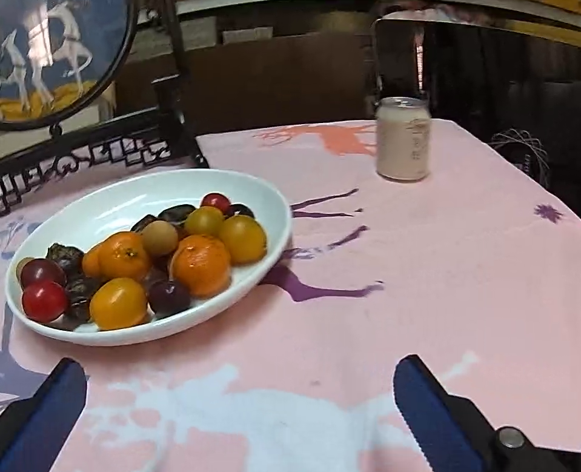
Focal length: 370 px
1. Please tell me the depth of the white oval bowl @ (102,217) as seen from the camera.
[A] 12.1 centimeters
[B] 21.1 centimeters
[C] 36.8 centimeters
C
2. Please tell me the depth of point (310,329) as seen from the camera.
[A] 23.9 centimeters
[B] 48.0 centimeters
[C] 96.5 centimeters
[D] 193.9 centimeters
A
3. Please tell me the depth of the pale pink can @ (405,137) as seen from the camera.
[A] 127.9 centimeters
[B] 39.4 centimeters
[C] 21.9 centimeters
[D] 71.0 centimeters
B
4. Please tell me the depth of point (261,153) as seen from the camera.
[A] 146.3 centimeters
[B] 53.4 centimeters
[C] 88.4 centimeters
B
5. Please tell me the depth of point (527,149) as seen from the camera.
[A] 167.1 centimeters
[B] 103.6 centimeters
B
